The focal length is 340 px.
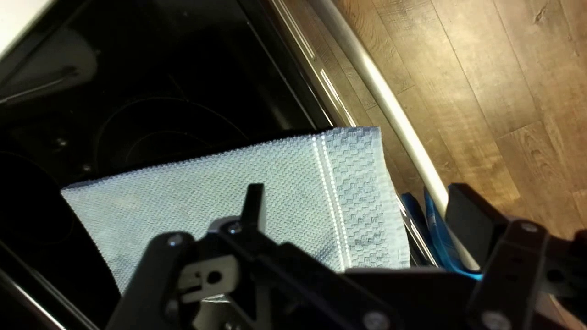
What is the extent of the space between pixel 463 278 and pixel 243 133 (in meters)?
0.295

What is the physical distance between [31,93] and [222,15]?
259mm

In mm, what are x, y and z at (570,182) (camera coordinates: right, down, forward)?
(1088, 68, 1332)

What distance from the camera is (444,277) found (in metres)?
0.094

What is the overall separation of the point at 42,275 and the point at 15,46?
14.12 inches

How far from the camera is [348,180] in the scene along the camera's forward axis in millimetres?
345

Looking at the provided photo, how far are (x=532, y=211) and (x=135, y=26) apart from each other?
160.6 cm

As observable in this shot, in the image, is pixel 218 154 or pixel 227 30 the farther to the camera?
pixel 218 154

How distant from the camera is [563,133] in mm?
1262

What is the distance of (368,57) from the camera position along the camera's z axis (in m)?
0.365

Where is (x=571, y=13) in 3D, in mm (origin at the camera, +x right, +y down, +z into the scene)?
(898, -497, 1096)

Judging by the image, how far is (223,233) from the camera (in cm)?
11.3

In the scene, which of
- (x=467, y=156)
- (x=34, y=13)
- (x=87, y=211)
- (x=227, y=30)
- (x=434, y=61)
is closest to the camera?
(x=227, y=30)

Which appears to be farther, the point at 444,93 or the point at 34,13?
the point at 444,93

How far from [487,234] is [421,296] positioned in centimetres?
5.9

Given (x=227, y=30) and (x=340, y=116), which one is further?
(x=340, y=116)

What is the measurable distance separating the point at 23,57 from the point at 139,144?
0.154 meters

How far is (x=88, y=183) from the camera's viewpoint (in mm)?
406

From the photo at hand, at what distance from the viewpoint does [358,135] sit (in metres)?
0.323

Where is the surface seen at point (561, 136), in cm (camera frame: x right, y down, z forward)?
(100.0, -10.8, 126.8)

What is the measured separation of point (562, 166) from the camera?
1.313 meters

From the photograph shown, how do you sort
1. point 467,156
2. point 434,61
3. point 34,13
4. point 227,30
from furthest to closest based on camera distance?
point 467,156 → point 434,61 → point 34,13 → point 227,30

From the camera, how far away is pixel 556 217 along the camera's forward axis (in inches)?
55.11
